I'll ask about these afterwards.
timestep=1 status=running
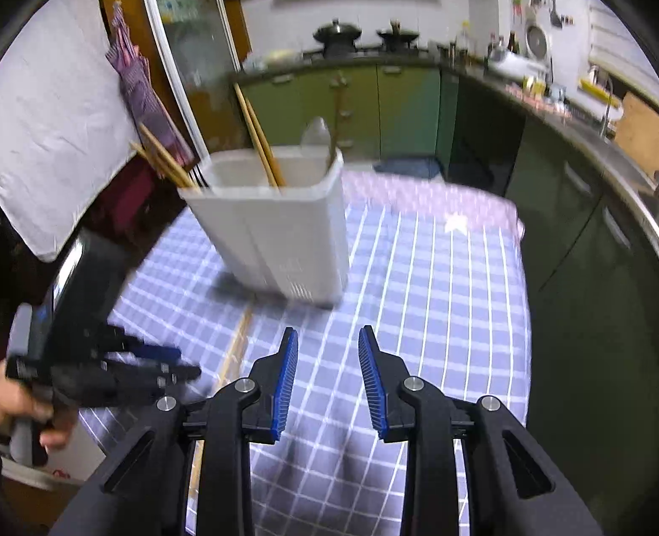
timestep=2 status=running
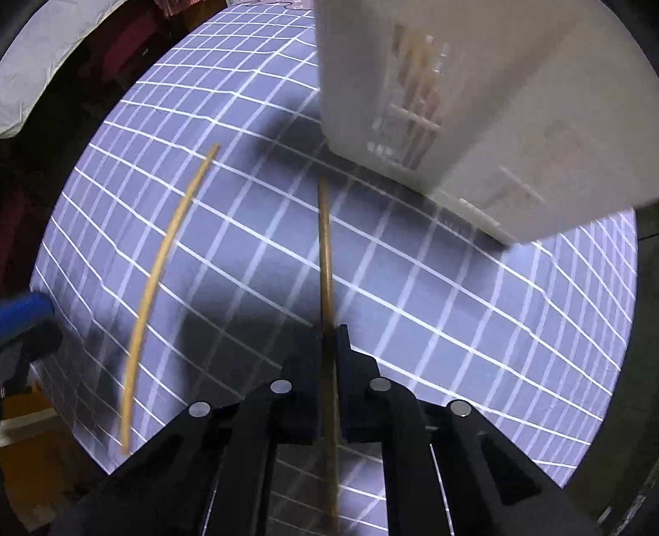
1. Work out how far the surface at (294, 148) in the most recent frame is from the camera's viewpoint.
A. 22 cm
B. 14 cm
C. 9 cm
B
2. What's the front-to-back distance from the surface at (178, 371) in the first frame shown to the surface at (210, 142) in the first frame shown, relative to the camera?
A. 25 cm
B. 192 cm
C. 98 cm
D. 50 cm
C
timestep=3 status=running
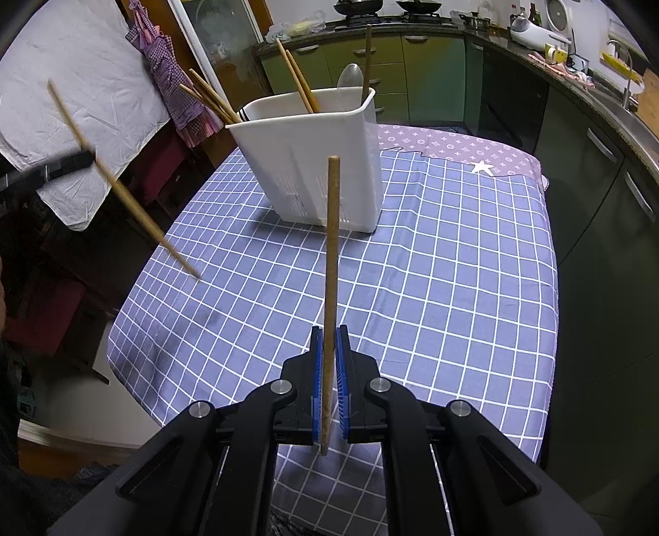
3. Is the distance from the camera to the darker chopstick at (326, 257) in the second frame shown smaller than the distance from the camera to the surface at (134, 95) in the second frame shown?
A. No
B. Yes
B
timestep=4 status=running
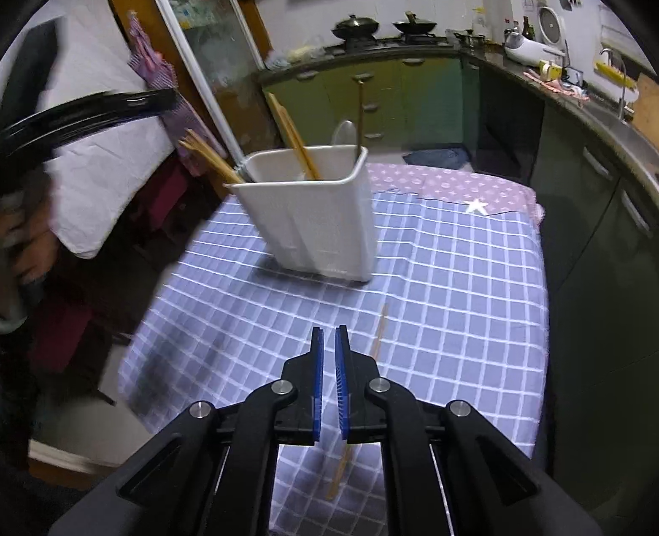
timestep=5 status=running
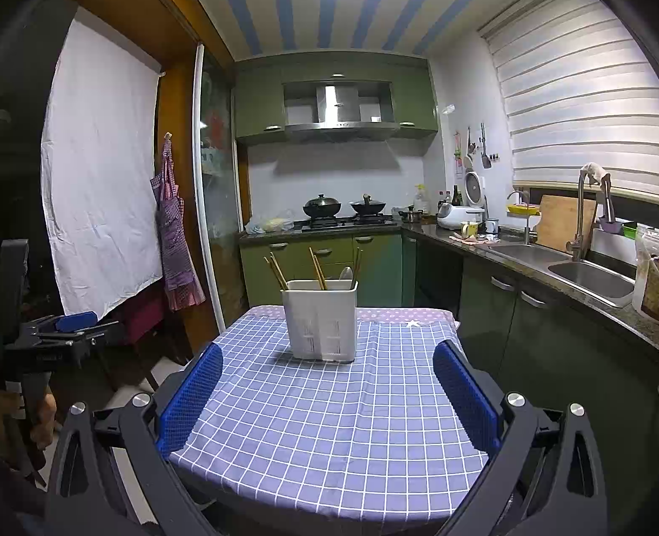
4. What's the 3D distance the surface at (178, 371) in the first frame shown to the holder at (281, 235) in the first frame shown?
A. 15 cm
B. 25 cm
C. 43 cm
A
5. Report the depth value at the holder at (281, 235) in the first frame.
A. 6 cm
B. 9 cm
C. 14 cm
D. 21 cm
D
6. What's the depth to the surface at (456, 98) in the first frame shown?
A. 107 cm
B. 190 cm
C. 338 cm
A
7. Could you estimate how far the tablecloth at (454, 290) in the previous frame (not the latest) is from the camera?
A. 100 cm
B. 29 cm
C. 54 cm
B
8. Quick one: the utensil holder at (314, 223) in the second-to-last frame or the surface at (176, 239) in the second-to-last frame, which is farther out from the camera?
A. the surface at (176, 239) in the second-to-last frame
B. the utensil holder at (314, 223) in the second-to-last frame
A
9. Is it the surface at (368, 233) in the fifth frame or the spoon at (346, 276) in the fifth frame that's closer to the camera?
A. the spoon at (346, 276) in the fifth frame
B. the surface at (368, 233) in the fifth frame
A
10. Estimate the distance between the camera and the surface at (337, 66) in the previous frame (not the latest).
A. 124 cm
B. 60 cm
A
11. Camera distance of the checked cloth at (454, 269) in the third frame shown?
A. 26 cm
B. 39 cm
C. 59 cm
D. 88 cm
A
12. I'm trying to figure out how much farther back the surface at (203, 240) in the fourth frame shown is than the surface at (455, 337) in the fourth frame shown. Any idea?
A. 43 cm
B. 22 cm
B
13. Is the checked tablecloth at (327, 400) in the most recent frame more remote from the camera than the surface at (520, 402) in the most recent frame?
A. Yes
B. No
A
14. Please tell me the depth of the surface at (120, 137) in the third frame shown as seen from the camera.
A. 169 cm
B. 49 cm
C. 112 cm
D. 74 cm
D
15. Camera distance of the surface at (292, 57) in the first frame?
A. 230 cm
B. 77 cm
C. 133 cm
C
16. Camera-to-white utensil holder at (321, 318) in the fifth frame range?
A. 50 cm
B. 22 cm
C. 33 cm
A
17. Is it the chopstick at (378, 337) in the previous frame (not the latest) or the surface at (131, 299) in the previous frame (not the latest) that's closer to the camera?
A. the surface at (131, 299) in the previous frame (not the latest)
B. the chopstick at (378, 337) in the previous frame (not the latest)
B
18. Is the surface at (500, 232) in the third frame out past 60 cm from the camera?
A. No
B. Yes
A
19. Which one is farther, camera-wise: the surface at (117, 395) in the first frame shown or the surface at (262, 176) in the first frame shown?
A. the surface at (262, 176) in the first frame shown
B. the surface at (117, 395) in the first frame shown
A
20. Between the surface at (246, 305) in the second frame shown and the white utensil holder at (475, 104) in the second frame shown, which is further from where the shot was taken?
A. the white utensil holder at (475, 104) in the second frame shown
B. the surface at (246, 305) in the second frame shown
B
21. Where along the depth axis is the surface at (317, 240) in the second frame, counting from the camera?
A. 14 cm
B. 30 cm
A
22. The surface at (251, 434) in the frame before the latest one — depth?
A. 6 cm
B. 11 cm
A
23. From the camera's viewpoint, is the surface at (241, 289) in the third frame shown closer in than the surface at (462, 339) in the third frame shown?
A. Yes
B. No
B
